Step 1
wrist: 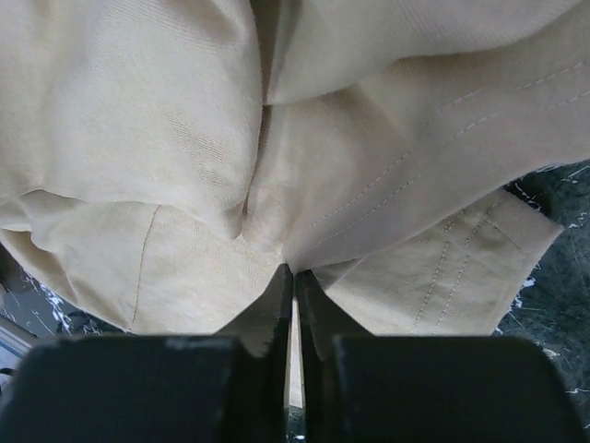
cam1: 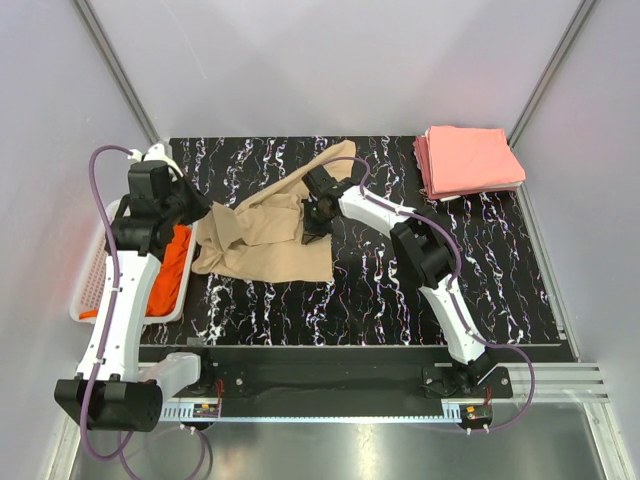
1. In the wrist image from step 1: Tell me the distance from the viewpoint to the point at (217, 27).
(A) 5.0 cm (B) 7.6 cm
B
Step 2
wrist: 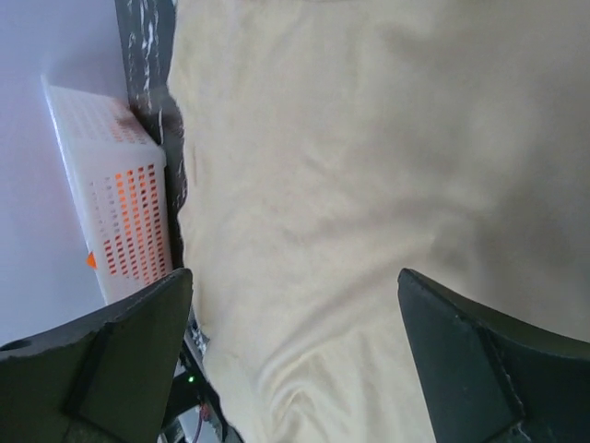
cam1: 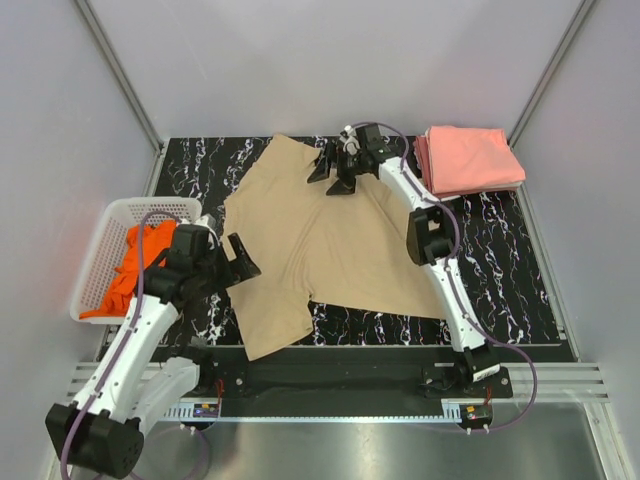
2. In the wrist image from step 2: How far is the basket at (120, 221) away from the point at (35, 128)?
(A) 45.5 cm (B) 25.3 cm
B
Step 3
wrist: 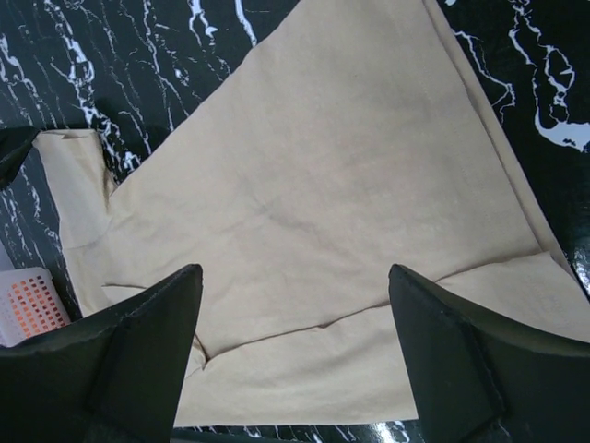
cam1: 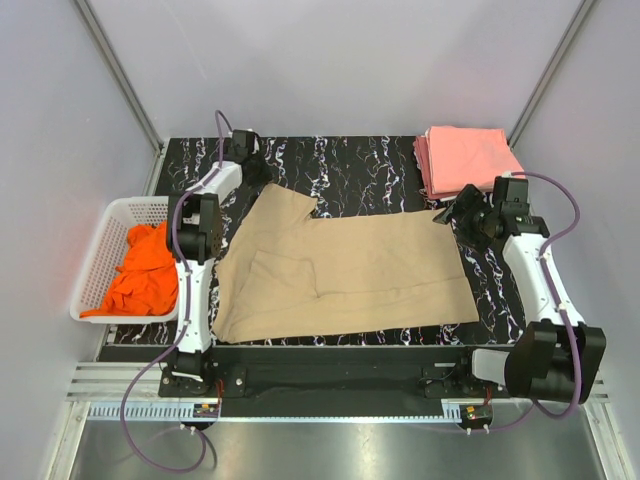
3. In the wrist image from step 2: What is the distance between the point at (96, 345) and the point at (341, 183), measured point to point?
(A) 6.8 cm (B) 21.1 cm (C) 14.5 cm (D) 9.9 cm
C
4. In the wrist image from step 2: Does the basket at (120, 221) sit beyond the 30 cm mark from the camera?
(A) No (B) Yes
B
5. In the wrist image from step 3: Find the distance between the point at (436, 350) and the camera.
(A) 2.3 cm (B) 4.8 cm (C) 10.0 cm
C
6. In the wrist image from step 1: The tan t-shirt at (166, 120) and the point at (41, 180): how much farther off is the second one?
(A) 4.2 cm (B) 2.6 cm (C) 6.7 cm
C
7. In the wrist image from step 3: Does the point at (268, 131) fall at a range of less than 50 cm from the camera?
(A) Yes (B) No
A
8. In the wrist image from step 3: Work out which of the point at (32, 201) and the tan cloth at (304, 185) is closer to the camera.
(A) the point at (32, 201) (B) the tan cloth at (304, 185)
B
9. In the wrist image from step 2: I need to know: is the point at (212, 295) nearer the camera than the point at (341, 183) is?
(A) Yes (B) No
B
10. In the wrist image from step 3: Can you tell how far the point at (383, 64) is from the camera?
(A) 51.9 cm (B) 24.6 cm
B
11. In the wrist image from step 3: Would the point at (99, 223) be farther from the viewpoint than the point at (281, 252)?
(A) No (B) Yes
B
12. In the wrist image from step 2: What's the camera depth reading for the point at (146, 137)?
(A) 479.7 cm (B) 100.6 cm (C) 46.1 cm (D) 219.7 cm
C
